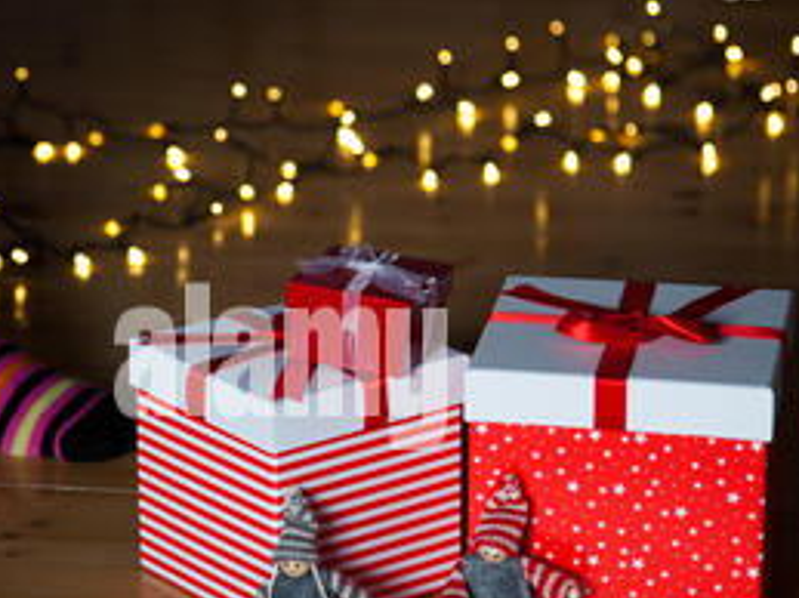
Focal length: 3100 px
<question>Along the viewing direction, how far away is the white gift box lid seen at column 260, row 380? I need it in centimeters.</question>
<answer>Approximately 195.4 centimeters.</answer>
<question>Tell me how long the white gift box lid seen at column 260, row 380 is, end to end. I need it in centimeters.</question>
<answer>It's about 20.8 centimeters long.</answer>
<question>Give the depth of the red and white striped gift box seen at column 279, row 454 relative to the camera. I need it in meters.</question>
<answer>Roughly 1.928 meters.</answer>
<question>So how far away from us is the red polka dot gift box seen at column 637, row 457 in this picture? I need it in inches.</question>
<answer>It's about 74.0 inches away.</answer>
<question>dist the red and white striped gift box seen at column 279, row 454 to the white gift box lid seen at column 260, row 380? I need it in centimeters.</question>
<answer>Straight line: 5.4 centimeters.</answer>
